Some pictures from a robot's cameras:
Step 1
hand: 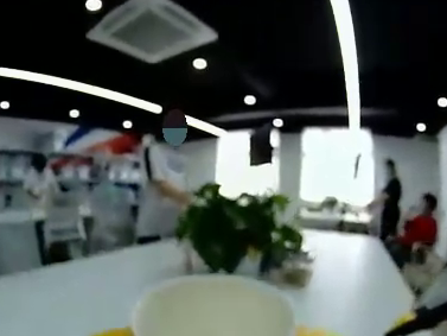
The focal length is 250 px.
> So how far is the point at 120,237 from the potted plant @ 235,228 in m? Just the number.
1.40
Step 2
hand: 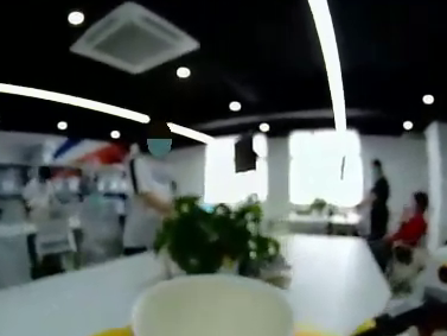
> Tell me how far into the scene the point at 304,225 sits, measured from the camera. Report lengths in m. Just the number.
3.34
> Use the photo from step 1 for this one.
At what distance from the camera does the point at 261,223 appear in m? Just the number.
0.67
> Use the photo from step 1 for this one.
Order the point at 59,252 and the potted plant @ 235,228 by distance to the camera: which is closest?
potted plant @ 235,228
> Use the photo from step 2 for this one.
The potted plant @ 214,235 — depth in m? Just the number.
0.65
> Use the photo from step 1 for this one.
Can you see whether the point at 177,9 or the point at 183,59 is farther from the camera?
point at 183,59
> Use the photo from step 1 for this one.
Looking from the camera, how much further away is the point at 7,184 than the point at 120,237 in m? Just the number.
1.48
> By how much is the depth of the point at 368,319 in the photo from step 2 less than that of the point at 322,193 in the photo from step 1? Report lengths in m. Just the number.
4.65
